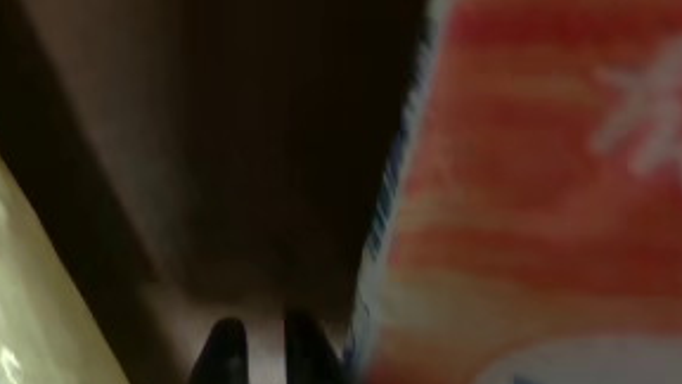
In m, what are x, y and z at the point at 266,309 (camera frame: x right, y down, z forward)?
(-0.011, 0.016, 0.109)

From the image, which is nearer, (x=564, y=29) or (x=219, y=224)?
(x=564, y=29)

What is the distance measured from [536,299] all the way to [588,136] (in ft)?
0.053

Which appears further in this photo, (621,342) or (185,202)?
(185,202)

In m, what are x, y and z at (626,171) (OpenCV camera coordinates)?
(0.026, -0.002, 0.074)

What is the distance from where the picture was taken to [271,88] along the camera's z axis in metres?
0.099

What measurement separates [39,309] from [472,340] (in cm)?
5.4

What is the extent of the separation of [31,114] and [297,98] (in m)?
0.039

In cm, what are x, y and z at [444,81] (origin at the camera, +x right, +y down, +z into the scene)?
(1.0, -1.1, 7.6)

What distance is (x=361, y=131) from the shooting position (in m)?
0.099

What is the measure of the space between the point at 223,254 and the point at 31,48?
39 mm

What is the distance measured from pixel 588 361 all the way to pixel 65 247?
0.072 metres

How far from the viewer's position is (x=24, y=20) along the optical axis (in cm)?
10.1

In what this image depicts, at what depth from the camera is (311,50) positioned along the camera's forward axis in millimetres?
96

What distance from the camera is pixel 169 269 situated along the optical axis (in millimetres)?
109

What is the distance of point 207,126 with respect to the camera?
0.102 meters

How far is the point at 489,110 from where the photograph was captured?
7.5 centimetres

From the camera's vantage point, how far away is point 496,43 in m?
0.074

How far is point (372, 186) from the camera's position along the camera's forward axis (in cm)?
10.1

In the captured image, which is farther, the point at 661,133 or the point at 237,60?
the point at 237,60
